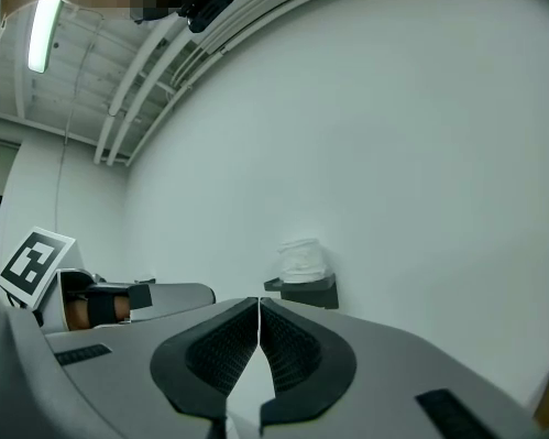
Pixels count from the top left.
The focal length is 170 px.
3D distance between pixel (x=238, y=197) and pixel (x=349, y=152) ... 41.0 cm
dist pixel (x=287, y=180) to pixel (x=352, y=147) ... 21.6 cm
point-to-point distance pixel (x=140, y=114)–pixel (x=256, y=363) ... 225.4 cm
camera depth of pixel (x=140, y=114) ... 126.2 cm
sensor-to-pixel (x=256, y=363) distance ... 47.8 cm
pixel (x=349, y=152) z-depth ... 42.5 cm
camera depth of pixel (x=327, y=79) ... 47.4 cm
